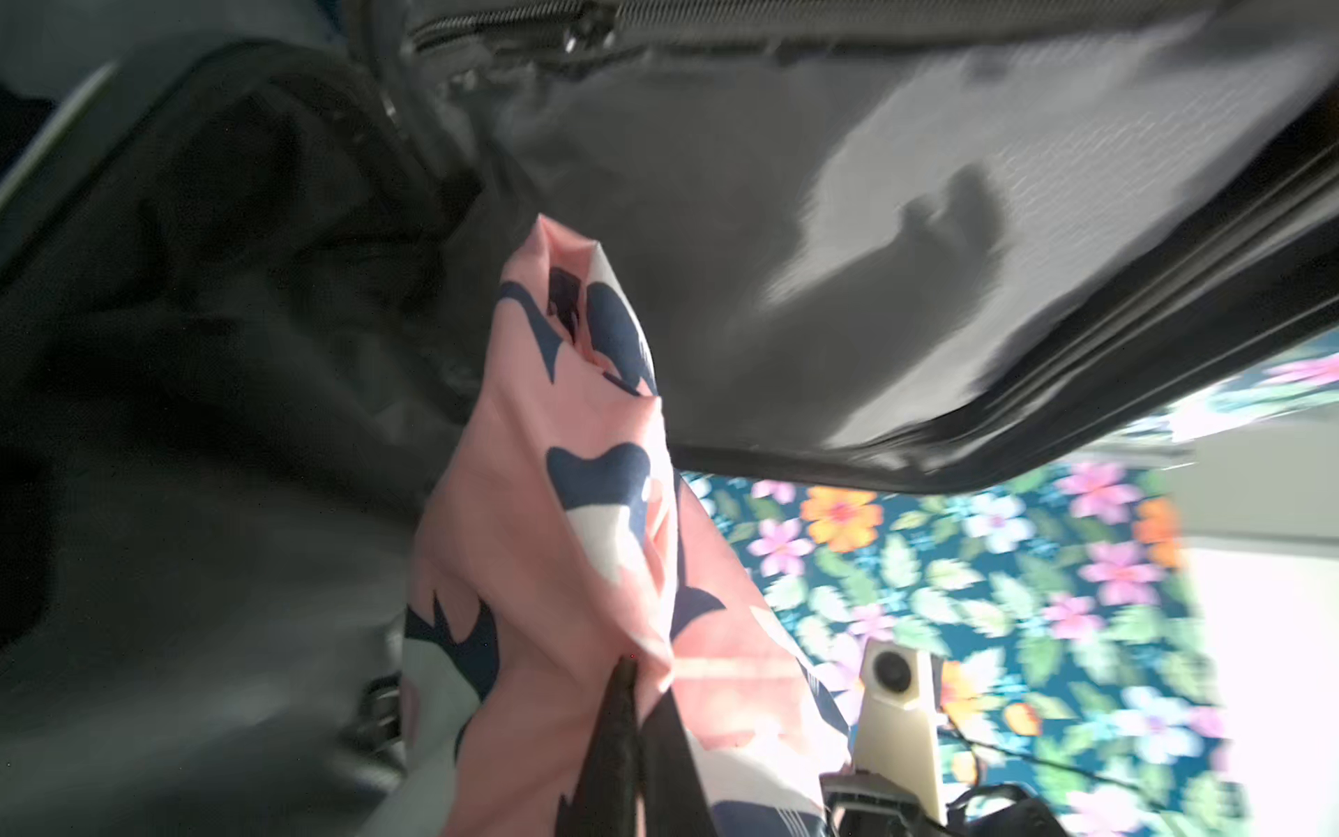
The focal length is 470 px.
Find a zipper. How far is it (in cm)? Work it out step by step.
Location: (541, 27)
Edges: (416, 27), (1128, 27)
Span in pixels = 1128 − 416 = 712 px
Actual span ≈ 21.7 cm
Distance = focal length × actual span / span in pixels = 470 × 21.7 / 712 = 14.3 cm
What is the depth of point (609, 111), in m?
0.174
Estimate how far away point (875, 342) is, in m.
0.276
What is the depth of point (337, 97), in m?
0.142
